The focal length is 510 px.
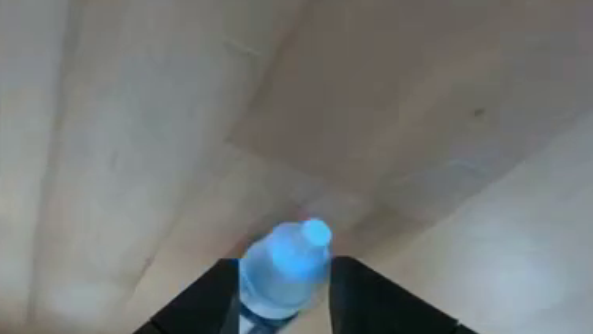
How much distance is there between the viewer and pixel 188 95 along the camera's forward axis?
0.288 feet

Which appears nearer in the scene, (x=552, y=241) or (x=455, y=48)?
(x=455, y=48)

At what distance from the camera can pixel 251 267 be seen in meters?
0.11

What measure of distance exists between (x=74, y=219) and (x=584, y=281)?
11.9cm

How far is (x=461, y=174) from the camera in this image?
0.10 m

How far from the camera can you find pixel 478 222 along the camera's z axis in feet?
0.36

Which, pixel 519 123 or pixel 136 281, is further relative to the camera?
pixel 136 281

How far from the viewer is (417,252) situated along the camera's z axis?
119 millimetres

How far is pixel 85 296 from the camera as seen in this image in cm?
15.1

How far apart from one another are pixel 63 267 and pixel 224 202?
61 mm

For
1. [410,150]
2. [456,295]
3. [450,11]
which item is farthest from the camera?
[456,295]

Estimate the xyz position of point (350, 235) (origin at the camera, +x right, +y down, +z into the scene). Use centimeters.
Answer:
(1.2, 1.5, 11.6)

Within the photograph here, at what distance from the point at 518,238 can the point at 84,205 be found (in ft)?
0.31

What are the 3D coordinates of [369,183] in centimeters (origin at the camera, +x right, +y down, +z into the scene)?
(1.4, 0.3, 10.2)

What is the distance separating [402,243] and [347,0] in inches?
2.39

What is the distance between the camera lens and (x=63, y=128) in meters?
0.10

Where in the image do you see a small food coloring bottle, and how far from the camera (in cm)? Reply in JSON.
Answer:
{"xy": [281, 267], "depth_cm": 10.9}

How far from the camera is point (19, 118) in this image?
0.09 metres
